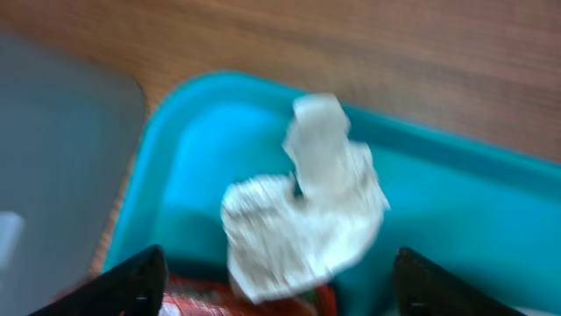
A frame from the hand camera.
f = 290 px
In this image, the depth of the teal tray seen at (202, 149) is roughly 173 mm.
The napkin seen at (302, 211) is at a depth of 130 mm.
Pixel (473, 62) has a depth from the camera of 149 mm.
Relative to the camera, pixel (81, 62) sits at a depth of 177 mm.
